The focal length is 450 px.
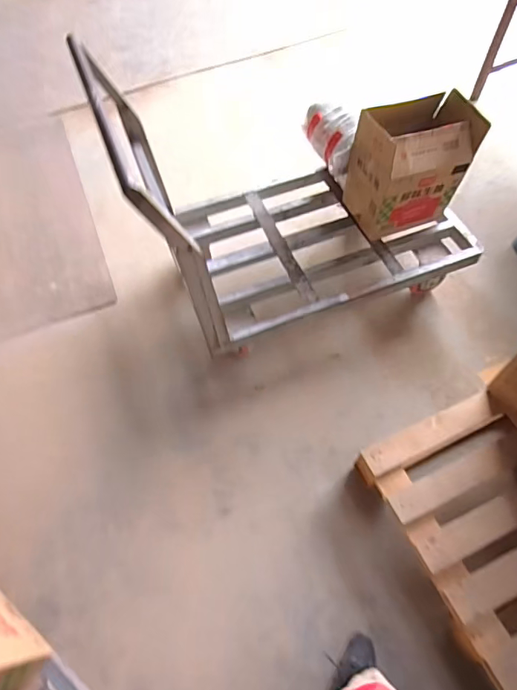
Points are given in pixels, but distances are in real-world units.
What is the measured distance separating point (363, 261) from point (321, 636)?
111.4 centimetres

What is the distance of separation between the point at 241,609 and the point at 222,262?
41.33 inches

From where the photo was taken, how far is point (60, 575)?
1.222m

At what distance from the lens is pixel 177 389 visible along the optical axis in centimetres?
150.4

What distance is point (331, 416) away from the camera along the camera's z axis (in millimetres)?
1460

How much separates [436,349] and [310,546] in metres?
0.799

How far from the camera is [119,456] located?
1402 mm

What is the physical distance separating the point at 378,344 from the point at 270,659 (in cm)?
98.4

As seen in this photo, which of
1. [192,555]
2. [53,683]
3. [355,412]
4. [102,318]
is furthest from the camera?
[102,318]

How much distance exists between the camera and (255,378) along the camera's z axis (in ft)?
4.954

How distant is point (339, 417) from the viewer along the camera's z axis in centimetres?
146.1

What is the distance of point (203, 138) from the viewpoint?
2.187 meters

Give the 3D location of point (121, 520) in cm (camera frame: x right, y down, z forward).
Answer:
(-39.9, 51.0, 131.3)

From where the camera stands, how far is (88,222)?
79.45 inches

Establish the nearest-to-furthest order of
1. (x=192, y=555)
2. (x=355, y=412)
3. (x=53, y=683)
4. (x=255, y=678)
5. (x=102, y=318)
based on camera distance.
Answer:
(x=53, y=683) < (x=255, y=678) < (x=192, y=555) < (x=355, y=412) < (x=102, y=318)

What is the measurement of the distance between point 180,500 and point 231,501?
15.4 cm

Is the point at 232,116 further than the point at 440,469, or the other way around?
the point at 232,116

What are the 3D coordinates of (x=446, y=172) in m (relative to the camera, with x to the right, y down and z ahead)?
(0.598, -0.546, 1.430)

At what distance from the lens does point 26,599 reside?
1178 millimetres

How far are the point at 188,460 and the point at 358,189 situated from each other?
106.7 cm

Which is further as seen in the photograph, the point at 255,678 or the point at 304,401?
the point at 304,401

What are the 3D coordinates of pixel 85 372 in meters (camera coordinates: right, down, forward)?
(-0.586, 0.092, 1.522)

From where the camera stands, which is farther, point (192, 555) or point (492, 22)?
point (492, 22)
